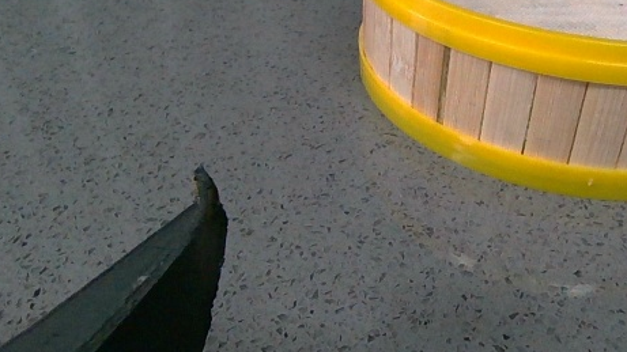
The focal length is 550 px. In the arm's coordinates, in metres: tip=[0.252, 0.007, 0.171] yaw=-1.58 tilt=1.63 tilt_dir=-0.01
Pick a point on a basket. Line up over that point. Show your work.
Basket: pixel (550, 110)
Spot straight below the gripper: below the image
Error right in the image ≈ 0.049 m
Error up in the image ≈ 0.097 m
Image right, in the arm's axes = (cos(yaw), sin(yaw)) = (cos(-1.58), sin(-1.58)) = (-0.009, -1.000)
Image up, in the arm's axes = (-sin(yaw), cos(yaw)) = (1.000, -0.009)
Move = error right · image right + error up · image up = 0.049 · (-0.009, -1.000) + 0.097 · (1.000, -0.009) = (0.097, -0.050) m
Target = tip + move = (0.252, 0.007) + (0.097, -0.050) = (0.349, -0.043) m
Length of the move = √(0.097² + (-0.050)²) = 0.109 m
Lined up before the move (within 0.02 m)? 0.109 ≥ 0.02, so no
